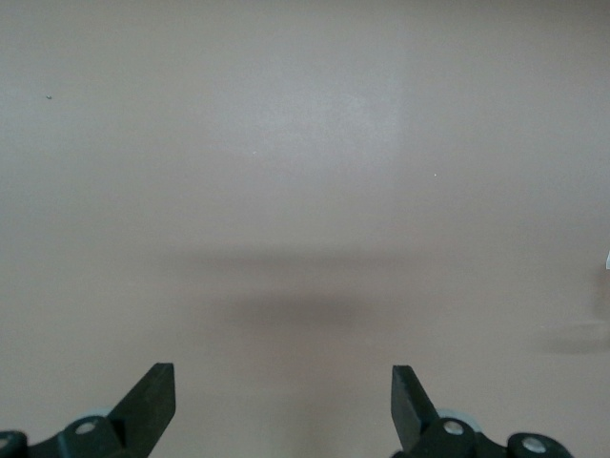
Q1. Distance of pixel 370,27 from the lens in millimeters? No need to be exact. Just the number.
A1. 529

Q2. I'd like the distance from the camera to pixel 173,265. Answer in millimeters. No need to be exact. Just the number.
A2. 580

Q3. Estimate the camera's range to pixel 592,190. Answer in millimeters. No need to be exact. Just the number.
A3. 562

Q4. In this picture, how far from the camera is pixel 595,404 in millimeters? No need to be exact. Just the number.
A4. 613

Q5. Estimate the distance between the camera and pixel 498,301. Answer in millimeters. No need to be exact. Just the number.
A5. 588

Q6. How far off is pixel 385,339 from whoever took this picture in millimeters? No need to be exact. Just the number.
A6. 596

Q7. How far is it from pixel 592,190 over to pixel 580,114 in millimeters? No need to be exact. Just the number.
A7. 117

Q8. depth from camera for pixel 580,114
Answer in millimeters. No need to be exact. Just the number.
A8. 546

